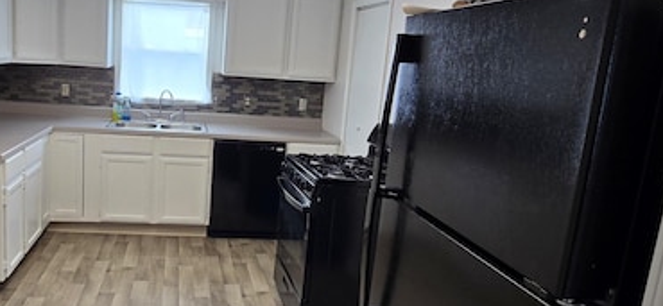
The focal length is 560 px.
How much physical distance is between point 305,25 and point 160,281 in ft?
8.00

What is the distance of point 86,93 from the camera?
4.60 m

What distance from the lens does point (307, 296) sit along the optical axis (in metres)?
2.92

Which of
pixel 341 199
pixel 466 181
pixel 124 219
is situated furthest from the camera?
pixel 124 219

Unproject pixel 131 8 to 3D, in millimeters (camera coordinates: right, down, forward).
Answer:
(-1695, -1234, 4599)

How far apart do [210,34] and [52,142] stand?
1629mm

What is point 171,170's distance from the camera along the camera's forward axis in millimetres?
4270

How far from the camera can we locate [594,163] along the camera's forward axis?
2.77 ft

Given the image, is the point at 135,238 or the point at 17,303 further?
the point at 135,238

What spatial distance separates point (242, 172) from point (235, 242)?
57cm

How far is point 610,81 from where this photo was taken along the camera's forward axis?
0.83 meters

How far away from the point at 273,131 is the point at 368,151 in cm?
124

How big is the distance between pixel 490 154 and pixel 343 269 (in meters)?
1.93

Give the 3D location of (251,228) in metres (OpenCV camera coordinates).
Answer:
(-0.65, 0.61, 4.50)

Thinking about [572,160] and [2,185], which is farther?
[2,185]

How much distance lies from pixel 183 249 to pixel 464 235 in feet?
11.0

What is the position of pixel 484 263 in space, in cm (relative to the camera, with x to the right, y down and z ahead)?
(27, 20, 107)

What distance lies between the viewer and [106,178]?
4136mm

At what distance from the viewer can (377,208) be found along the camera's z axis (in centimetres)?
154

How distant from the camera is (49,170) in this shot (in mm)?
3982

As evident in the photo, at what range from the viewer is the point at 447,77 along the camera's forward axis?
1.26 meters

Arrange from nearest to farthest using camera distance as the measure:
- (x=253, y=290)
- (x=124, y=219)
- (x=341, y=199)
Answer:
(x=341, y=199), (x=253, y=290), (x=124, y=219)

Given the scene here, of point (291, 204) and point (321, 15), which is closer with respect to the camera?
point (291, 204)
